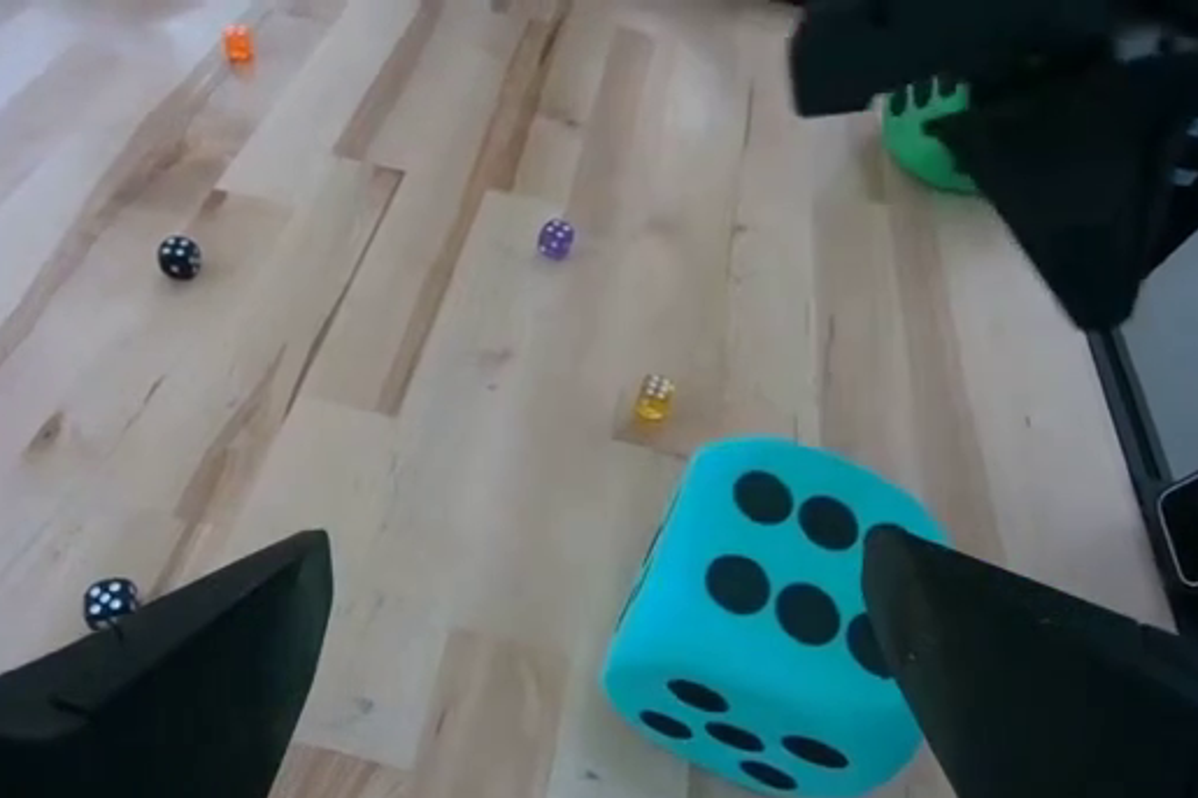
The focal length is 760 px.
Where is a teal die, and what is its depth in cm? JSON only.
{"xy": [747, 682], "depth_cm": 18.6}
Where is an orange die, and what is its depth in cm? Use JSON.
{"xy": [245, 45], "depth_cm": 44.5}
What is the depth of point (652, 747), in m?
0.245
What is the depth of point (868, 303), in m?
0.380
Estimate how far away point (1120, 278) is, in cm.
21.2
